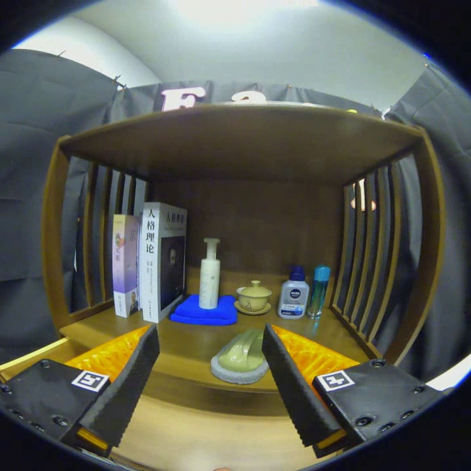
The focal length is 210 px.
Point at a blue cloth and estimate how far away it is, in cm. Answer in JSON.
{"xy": [188, 314], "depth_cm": 41.4}
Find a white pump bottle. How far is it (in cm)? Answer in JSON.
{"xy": [211, 265], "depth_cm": 46.5}
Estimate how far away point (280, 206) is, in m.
0.523
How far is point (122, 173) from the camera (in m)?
0.463
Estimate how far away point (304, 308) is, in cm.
43.3
